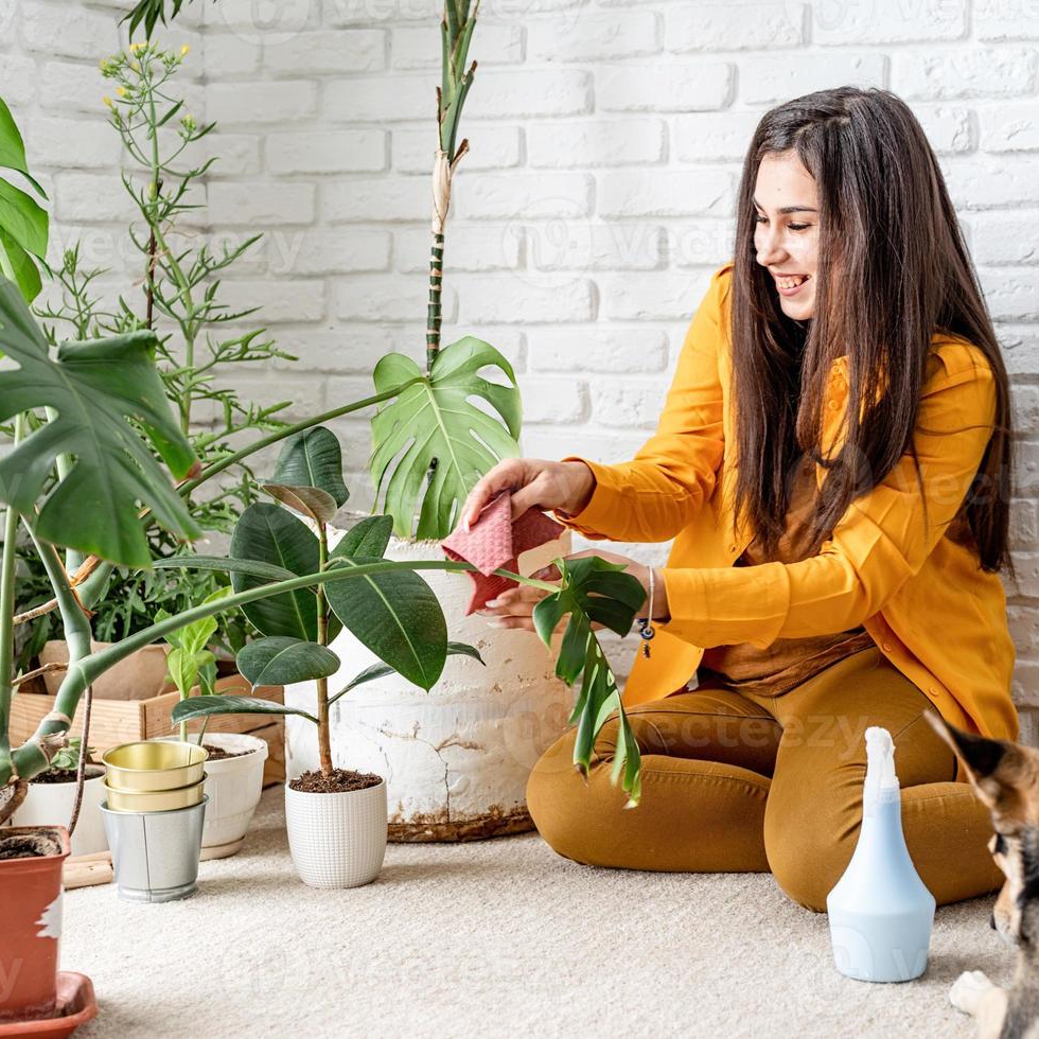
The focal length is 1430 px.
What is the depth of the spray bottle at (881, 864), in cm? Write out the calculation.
Opposite edges: (881, 727), (881, 983)
Actual size: about 31.6 cm
Size in the image = 983 - 727 = 256 px
Depth = focal length * actual size / size in the image = 1430 * 31.6 / 256 = 176.5 cm
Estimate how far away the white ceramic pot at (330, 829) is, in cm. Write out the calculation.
Opposite edges: (335, 792), (335, 889)
Actual size: about 14.4 cm
Size in the image = 889 - 792 = 97 px
Depth = focal length * actual size / size in the image = 1430 * 14.4 / 97 = 212.3 cm
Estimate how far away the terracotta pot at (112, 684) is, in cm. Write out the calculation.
Opposite edges: (41, 662), (167, 668)
Actual size: about 22.0 cm
Size in the image = sqrt((167 - 41)^2 + (668 - 662)^2) = 126 px
Depth = focal length * actual size / size in the image = 1430 * 22.0 / 126 = 249.7 cm
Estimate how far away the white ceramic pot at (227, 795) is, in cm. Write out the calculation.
Opposite edges: (213, 732), (221, 857)
Actual size: about 19.8 cm
Size in the image = sqrt((221 - 213)^2 + (857 - 732)^2) = 125 px
Depth = focal length * actual size / size in the image = 1430 * 19.8 / 125 = 226.5 cm
